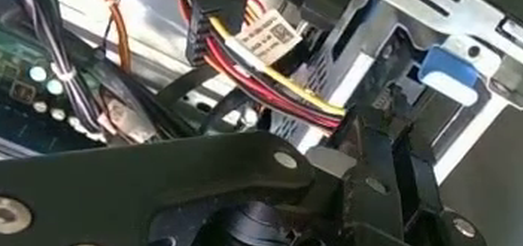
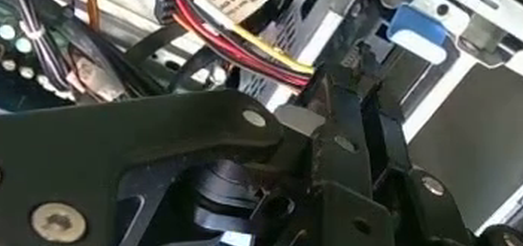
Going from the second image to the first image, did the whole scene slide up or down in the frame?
down

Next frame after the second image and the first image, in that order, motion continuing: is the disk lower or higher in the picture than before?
lower

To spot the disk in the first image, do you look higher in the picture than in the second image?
no

